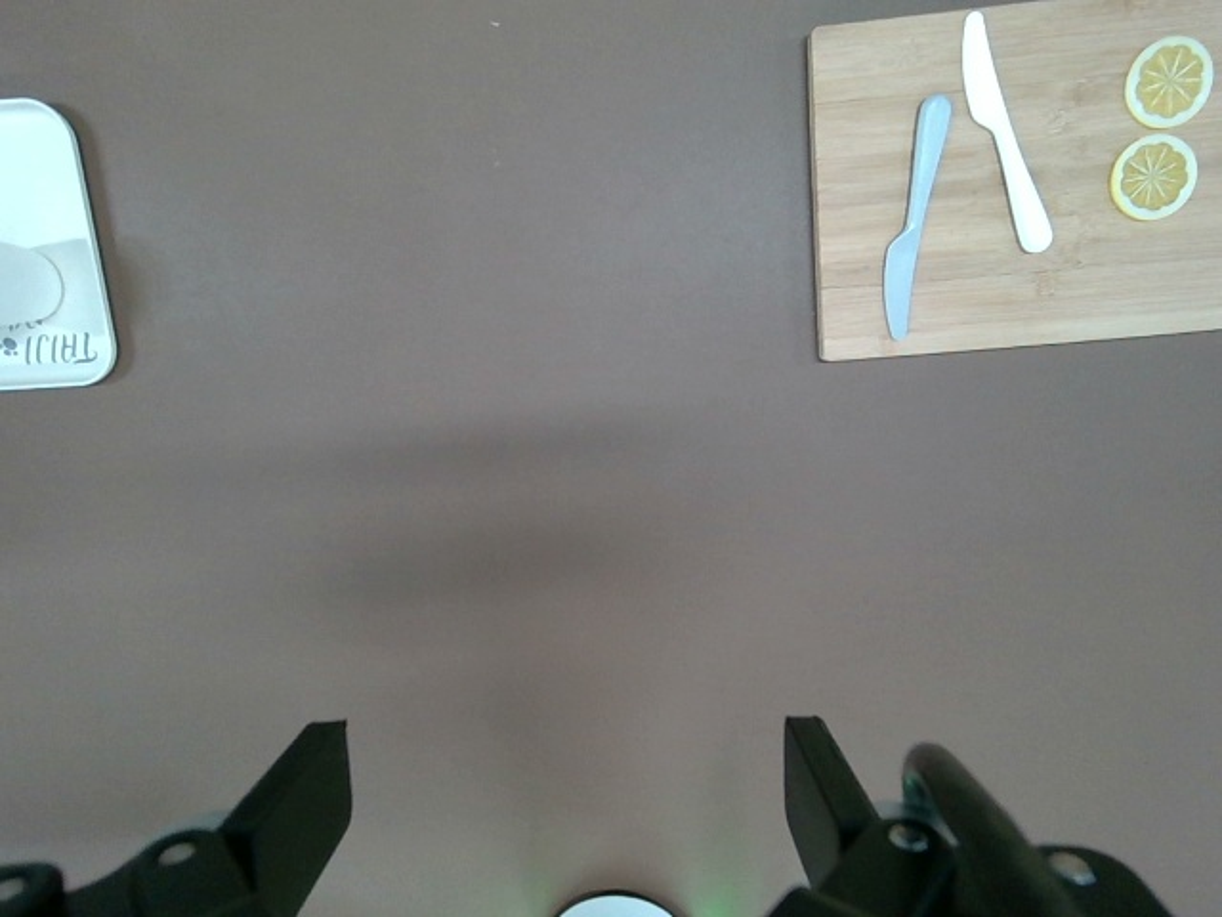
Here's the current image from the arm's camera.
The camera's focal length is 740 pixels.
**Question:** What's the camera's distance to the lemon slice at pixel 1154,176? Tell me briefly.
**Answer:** The lemon slice at pixel 1154,176 has a depth from the camera of 531 mm.

